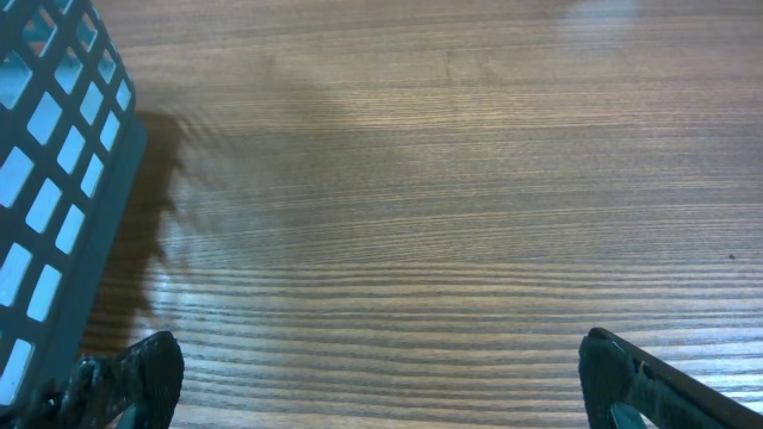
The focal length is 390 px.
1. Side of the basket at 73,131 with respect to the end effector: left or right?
Left
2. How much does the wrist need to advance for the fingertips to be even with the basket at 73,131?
About 13.7 cm
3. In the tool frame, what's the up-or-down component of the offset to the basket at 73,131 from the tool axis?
Up: 2.1 cm
